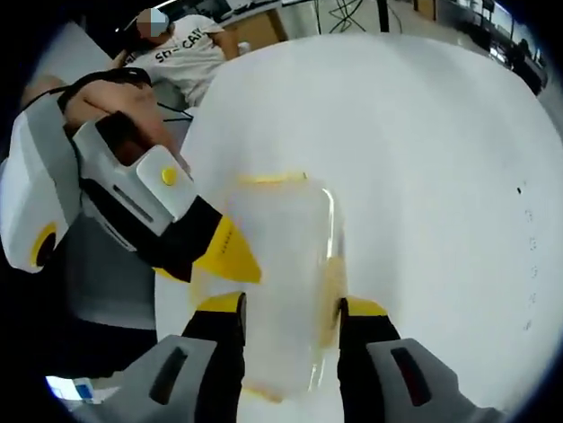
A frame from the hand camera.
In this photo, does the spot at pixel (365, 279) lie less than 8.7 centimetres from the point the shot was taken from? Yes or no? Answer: no
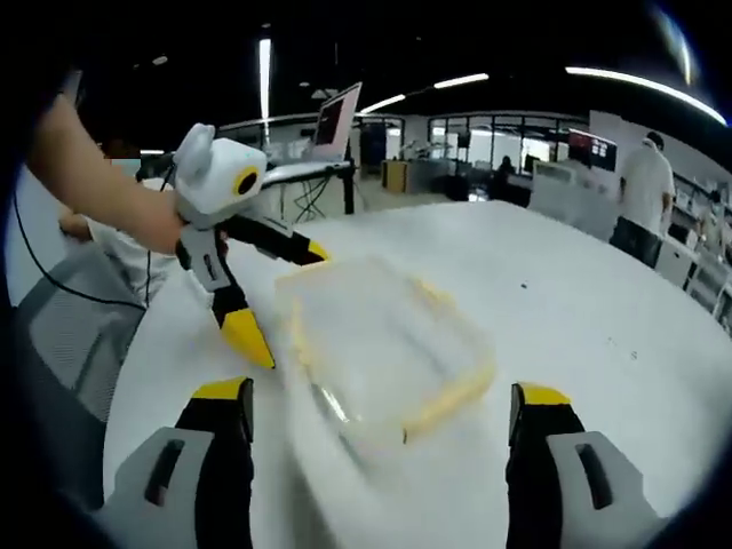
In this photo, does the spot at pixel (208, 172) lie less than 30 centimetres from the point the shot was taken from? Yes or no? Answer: yes
